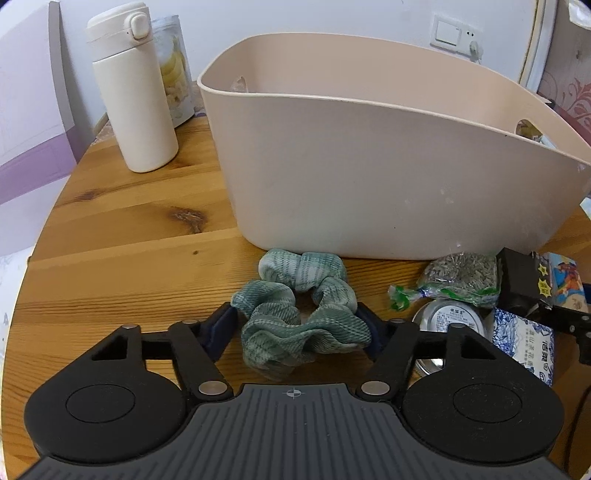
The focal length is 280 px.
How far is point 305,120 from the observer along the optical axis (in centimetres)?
9.8

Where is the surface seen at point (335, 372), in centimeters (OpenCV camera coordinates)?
(2.3, 7.3, 14.1)

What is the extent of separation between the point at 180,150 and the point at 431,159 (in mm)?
267

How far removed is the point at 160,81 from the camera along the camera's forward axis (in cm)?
20.9

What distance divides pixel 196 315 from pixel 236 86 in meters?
0.17

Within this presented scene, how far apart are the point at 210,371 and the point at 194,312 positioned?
10.3cm

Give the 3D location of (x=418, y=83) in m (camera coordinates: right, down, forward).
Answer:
(0.136, -0.174, 0.244)

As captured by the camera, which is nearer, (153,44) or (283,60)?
(153,44)

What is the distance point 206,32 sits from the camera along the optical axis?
1.254 feet

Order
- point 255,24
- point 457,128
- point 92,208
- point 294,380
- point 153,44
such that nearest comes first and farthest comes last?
point 457,128 < point 294,380 < point 153,44 < point 92,208 < point 255,24

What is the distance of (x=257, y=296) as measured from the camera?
13.7cm

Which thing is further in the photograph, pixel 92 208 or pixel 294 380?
pixel 92 208

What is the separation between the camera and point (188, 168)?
0.26 metres

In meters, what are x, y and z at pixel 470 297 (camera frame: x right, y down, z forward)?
(0.101, 0.032, 0.132)

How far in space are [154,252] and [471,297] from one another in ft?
0.72

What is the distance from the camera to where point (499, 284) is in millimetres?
141

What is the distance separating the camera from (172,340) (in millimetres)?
83

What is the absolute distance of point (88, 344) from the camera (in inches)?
5.59

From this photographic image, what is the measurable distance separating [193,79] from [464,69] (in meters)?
0.47

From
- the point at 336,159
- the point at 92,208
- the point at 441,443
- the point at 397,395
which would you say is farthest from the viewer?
the point at 92,208

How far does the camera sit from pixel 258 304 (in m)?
0.14

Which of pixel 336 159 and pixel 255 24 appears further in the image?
pixel 255 24

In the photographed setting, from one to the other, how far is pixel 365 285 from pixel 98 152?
37.5 cm
